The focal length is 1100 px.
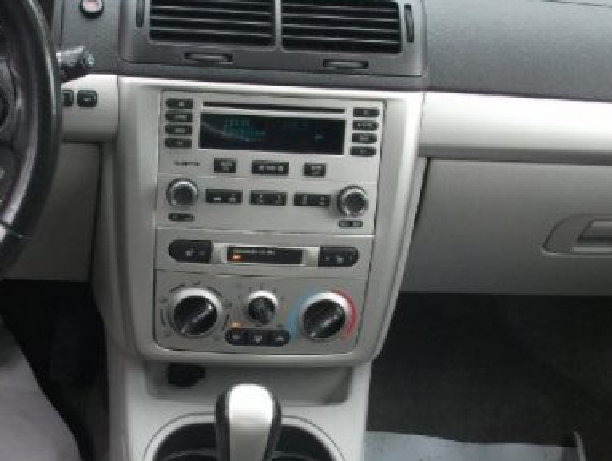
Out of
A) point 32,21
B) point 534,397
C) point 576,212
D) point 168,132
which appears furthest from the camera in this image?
point 534,397

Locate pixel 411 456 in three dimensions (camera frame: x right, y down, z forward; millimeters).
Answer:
(191, 408, 1970)

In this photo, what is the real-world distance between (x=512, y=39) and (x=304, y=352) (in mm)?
486

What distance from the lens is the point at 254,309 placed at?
1.42 meters

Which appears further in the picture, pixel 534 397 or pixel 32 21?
pixel 534 397

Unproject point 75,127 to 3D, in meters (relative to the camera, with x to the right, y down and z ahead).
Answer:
(-0.28, -0.12, 1.33)

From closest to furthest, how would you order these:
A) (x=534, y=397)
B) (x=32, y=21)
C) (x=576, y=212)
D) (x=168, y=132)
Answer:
(x=32, y=21)
(x=168, y=132)
(x=576, y=212)
(x=534, y=397)

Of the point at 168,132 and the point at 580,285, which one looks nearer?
the point at 168,132

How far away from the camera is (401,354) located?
2129 millimetres

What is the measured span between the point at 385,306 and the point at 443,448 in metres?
0.61

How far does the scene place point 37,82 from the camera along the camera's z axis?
104 cm

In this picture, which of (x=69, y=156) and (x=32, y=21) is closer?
(x=32, y=21)

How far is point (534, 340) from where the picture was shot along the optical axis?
2188 millimetres

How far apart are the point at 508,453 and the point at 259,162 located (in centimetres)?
91

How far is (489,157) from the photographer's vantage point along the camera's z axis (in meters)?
1.45

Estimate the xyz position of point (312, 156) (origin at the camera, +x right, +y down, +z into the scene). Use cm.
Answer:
(1, -9, 135)

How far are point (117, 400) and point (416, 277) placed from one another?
1.63 ft

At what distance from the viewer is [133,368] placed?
1548 mm

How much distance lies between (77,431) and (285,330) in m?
0.59

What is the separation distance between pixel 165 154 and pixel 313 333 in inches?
12.4

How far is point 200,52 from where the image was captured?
1.31 m

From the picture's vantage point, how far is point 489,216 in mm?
1547

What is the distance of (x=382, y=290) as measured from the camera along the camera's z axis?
1.46 metres
